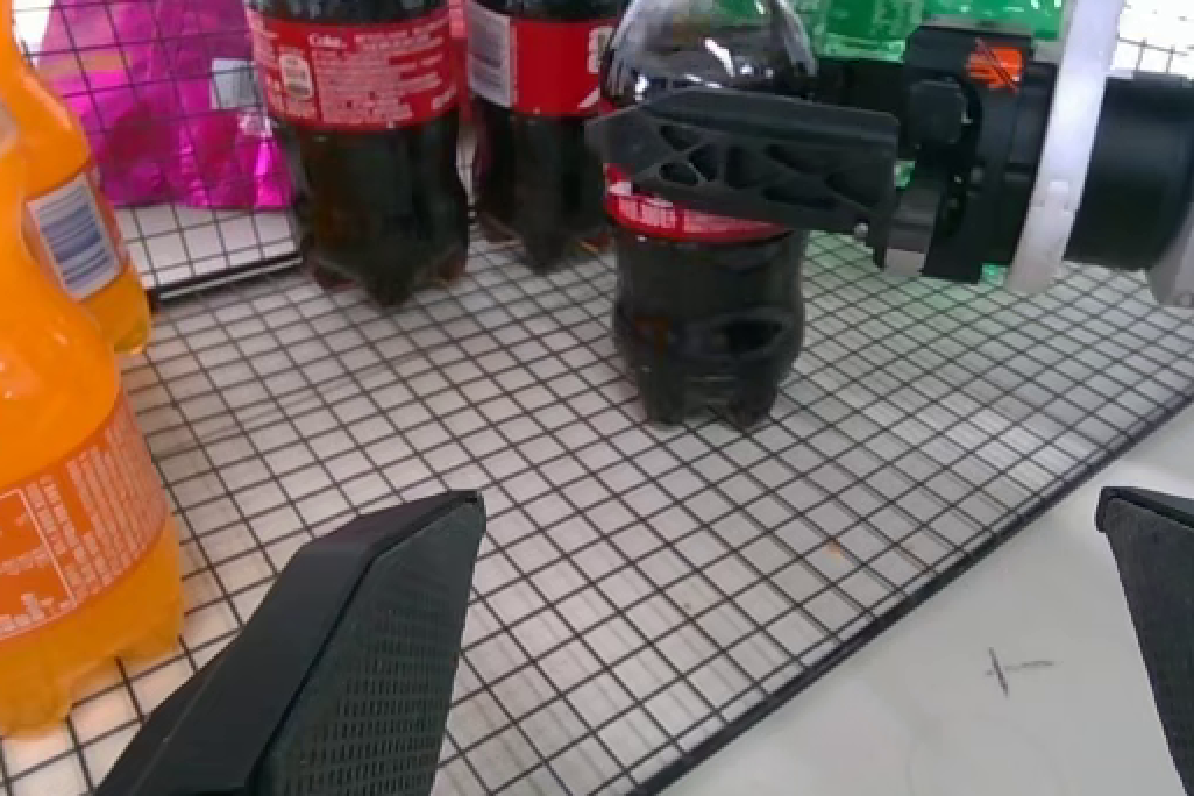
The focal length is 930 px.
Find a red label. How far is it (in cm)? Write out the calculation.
Pixel: (329, 75)
Edge pixels: (260, 70), (455, 68)
Size in pixels = √((455 − 260)² + (70 − 68)²) = 195 px
Real size ≈ 5.8 cm
Depth = focal length × real size / size in pixels = 930 × 5.8 / 195 = 27.7 cm
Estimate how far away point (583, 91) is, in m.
0.314
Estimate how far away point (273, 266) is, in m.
0.349
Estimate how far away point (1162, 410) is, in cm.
32.1
